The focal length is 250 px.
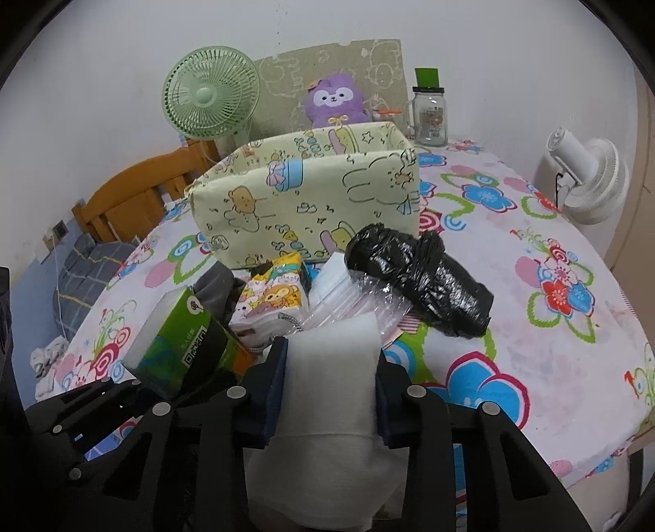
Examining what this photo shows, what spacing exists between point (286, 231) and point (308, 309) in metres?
0.076

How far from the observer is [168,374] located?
0.318 feet

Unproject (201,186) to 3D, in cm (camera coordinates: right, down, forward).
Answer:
(-10.2, -7.7, 17.9)

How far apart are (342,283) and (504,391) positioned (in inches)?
5.13

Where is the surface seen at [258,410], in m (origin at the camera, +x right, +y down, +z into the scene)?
(-0.022, 0.042, 0.071)

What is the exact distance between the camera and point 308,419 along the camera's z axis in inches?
3.46

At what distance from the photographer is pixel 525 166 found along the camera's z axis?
541 mm

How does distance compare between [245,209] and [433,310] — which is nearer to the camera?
[433,310]

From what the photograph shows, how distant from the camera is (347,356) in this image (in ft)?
0.327

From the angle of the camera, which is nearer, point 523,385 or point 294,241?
point 523,385

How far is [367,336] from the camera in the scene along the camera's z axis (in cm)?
10.3

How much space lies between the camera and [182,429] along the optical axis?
0.196 feet

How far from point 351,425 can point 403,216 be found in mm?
154

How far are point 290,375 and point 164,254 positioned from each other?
32.5cm

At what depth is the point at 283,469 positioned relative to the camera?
0.256 feet

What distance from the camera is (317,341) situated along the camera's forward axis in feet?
0.357

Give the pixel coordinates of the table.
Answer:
[553,327]

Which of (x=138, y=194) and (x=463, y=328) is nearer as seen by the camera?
(x=463, y=328)

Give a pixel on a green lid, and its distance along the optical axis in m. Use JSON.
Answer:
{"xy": [427, 77], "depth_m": 0.364}
